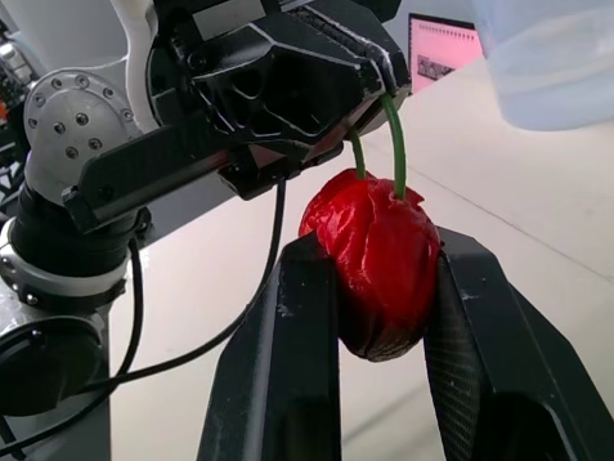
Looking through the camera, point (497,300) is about 68 mm away.
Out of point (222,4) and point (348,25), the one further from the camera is point (222,4).
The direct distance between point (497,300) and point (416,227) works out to 18 mm.
